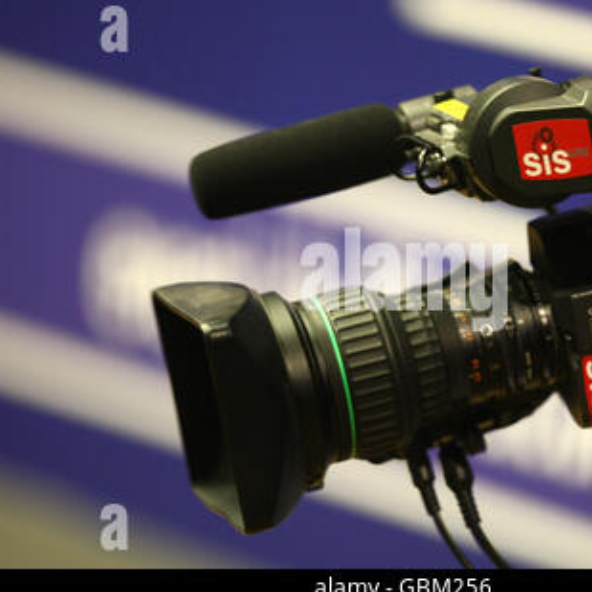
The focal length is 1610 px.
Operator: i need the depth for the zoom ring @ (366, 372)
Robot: roughly 84.7 centimeters
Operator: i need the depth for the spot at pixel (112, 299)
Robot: roughly 109.6 centimeters
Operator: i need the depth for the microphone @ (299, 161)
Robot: roughly 85.1 centimeters
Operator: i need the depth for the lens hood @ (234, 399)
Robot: roughly 79.2 centimeters
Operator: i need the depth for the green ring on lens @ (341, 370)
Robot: roughly 84.3 centimeters
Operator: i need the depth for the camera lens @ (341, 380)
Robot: roughly 84.3 centimeters
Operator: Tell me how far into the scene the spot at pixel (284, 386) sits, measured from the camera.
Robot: roughly 81.4 centimeters
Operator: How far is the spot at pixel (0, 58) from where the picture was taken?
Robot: roughly 104.3 centimeters
